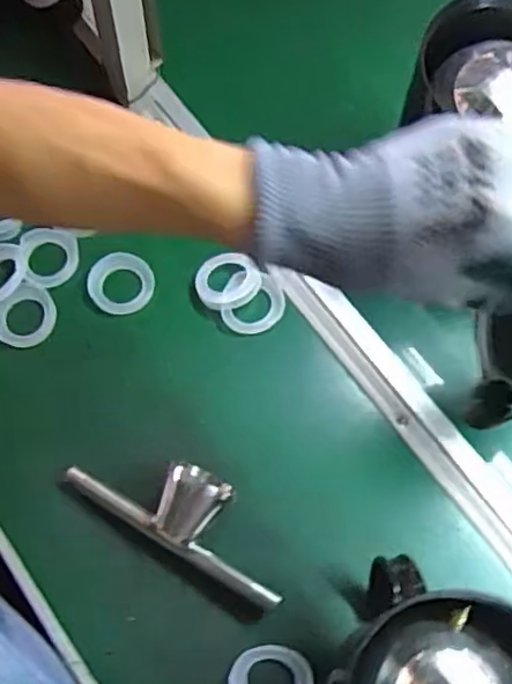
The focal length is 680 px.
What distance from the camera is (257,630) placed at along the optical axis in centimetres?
51.1

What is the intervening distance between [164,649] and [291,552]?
0.423 ft

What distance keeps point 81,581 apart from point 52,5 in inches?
23.40

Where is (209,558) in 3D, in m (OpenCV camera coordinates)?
(-0.036, 0.170, 0.512)

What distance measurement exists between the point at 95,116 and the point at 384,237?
0.163 meters

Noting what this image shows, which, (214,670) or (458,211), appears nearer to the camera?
(458,211)

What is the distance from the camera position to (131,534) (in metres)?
0.541

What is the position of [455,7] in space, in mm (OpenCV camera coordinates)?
(143, -236, 539)

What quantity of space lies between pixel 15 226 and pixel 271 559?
37.9cm

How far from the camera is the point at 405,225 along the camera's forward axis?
320 millimetres

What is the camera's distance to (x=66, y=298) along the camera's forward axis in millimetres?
621

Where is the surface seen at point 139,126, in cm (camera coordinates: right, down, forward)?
(-6.1, -10.8, 36.4)

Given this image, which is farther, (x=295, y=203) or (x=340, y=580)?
(x=340, y=580)

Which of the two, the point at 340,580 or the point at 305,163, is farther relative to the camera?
the point at 340,580

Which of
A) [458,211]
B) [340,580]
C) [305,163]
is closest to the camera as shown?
[458,211]

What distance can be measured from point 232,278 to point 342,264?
0.987 ft

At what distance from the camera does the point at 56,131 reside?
14.24 inches

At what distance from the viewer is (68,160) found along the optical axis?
14.11 inches

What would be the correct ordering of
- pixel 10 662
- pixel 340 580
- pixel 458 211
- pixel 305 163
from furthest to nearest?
pixel 340 580, pixel 10 662, pixel 305 163, pixel 458 211

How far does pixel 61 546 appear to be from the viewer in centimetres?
53.4

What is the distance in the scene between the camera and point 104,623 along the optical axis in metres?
0.511

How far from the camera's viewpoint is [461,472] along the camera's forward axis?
580mm

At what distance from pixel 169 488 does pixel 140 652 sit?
5.18 inches
